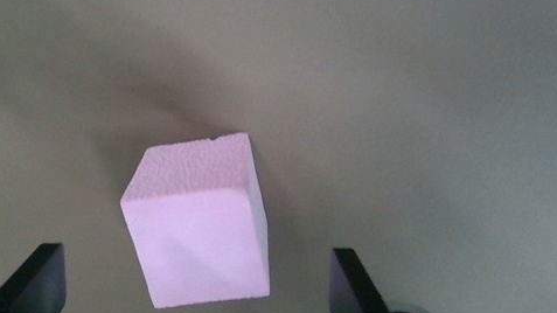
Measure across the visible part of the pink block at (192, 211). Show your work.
Physical size: about 8.0 cm
Edge pixels: (182, 143), (207, 300)
Apparent size = sqrt((207 - 182)^2 + (300 - 143)^2) = 159 px
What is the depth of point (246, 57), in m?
0.239
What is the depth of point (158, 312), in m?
0.306
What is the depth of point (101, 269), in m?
0.297
